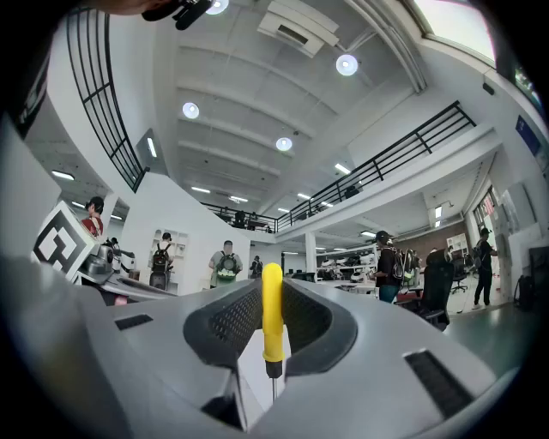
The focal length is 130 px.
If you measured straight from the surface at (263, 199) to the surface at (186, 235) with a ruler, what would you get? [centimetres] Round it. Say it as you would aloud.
five hundred ten centimetres
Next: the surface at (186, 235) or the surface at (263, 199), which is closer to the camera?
the surface at (186, 235)
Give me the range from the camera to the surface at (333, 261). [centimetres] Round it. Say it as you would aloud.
three hundred thirty-one centimetres
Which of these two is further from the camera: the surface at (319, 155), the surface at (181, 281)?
the surface at (319, 155)
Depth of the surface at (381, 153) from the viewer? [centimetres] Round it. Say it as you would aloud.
two hundred fifty-five centimetres
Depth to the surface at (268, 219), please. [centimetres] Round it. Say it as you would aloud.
six hundred fifty-six centimetres
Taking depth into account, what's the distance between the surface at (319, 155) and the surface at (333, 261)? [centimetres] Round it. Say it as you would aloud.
three hundred seventy-eight centimetres
